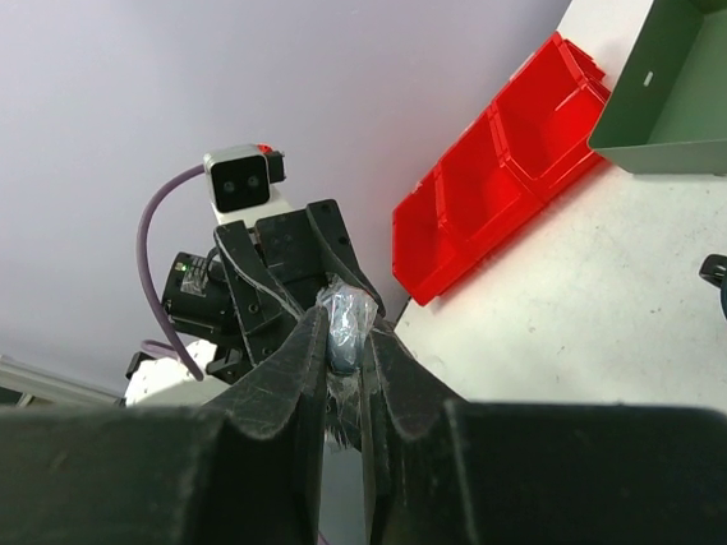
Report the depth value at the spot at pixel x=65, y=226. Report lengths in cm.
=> 73.1 cm
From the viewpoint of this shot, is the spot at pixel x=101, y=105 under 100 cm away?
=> Yes
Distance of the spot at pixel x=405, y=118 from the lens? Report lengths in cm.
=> 80.6 cm
